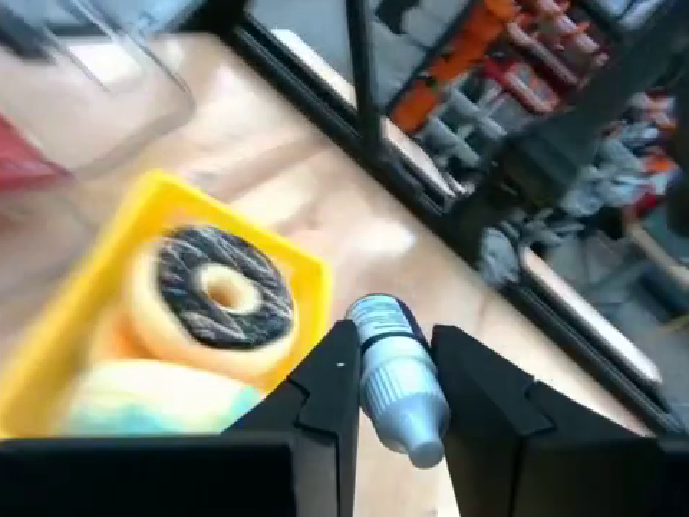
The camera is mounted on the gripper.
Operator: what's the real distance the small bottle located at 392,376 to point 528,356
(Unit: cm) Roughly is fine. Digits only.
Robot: 41
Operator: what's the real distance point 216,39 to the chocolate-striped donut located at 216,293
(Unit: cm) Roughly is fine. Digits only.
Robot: 40
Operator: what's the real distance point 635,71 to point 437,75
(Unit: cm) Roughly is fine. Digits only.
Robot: 194
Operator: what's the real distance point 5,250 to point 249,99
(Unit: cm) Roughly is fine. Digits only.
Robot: 29
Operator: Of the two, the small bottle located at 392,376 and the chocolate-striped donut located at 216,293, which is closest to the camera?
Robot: small bottle
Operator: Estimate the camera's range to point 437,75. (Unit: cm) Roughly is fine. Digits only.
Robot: 219
